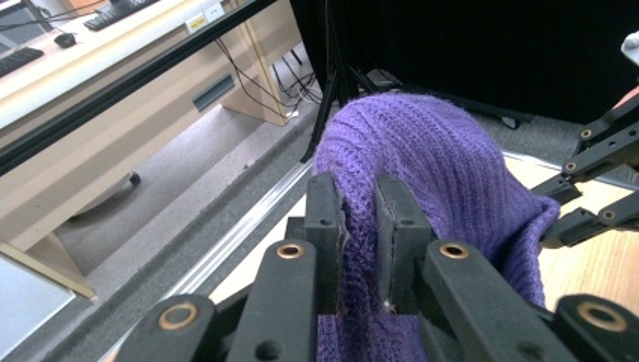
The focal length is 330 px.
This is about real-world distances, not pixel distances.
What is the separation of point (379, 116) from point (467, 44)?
1.294m

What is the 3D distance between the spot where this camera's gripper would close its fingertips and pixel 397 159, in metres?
0.027

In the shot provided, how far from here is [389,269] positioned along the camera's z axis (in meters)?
0.082

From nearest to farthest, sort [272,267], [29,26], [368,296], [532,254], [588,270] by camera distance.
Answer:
[272,267] → [368,296] → [532,254] → [588,270] → [29,26]

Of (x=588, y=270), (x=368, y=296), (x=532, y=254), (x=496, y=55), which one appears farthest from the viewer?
(x=496, y=55)

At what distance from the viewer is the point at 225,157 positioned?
165.8 cm

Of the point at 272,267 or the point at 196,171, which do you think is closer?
the point at 272,267

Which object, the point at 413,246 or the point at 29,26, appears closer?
the point at 413,246

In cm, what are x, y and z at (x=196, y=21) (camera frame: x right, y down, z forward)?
(-45.3, -58.6, 119.5)

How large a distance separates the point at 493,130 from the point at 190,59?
1252 millimetres

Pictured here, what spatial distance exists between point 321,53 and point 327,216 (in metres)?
1.451

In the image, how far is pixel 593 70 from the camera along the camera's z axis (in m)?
1.001

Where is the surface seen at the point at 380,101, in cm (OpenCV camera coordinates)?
(2.7, -3.6, 14.7)

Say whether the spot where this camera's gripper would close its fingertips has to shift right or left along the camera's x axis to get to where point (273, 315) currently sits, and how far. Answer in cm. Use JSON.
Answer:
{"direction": "left", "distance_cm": 1.7}

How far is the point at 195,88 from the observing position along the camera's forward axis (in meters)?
1.316

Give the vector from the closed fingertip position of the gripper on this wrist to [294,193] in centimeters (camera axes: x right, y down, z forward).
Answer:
(-11.6, 4.5, 126.8)

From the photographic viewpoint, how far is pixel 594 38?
0.941m

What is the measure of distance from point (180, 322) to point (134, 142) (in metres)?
1.350

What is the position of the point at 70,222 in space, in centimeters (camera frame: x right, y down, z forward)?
(-124.0, 20.4, 161.0)

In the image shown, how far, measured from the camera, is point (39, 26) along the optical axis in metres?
1.288

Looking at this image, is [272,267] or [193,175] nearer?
[272,267]

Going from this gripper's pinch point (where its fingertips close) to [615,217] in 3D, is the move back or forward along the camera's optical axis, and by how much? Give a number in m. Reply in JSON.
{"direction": "forward", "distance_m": 0.070}

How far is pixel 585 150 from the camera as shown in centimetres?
21.2

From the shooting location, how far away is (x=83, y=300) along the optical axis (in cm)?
125.6

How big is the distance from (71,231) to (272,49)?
129.7 centimetres

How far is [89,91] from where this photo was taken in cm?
103.1

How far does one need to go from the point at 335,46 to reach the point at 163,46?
62.8 centimetres
